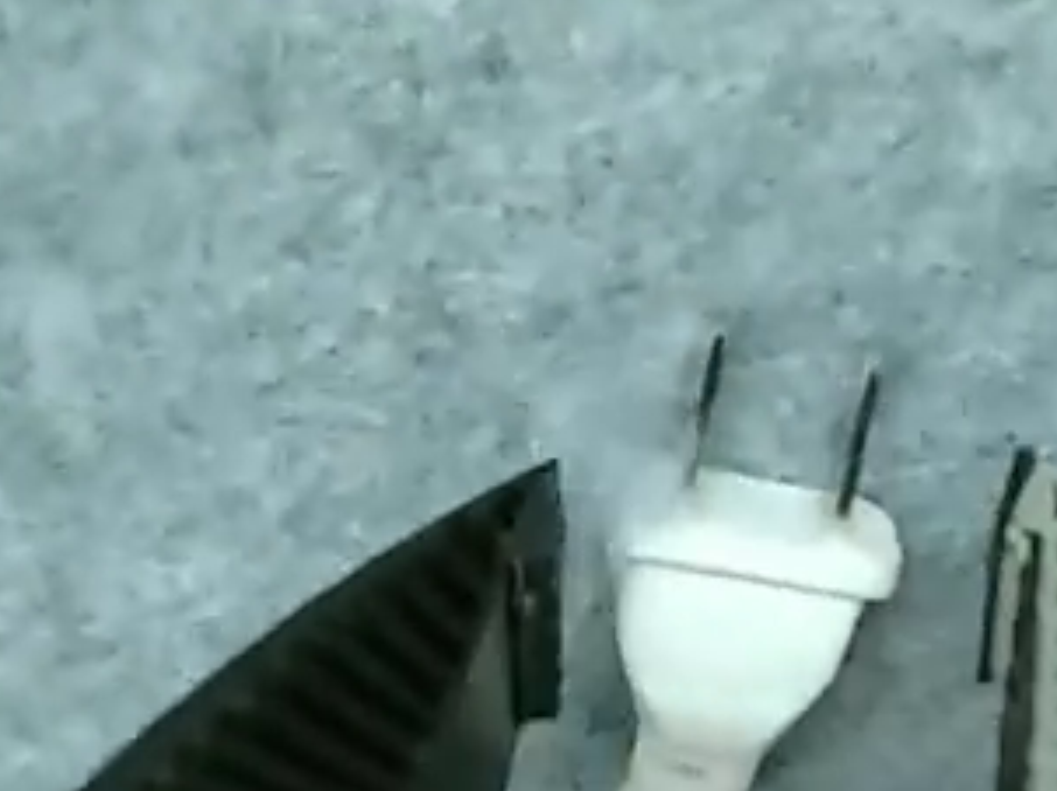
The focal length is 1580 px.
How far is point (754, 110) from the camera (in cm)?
11.9
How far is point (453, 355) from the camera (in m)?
0.129
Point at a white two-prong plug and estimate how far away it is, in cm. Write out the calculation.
Pixel: (747, 617)
Edges: (617, 562), (828, 688)
Size in pixels = sqrt((828 - 617)^2 + (688 - 562)^2) = 246 px
Real size ≈ 2.0 cm
Depth = focal length * real size / size in pixels = 1580 * 2.0 / 246 = 12.8 cm
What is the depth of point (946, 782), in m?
0.148
